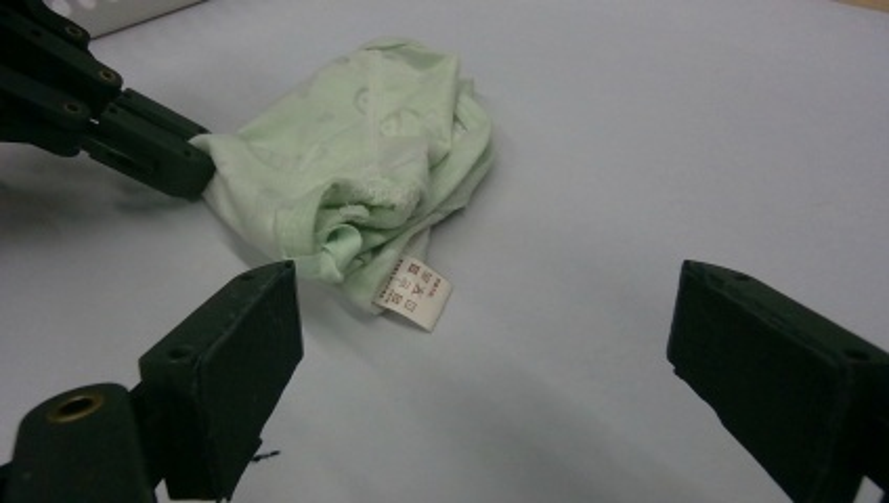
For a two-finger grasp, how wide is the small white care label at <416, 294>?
about 0.8 in
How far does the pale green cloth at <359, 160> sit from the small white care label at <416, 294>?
about 2.3 in
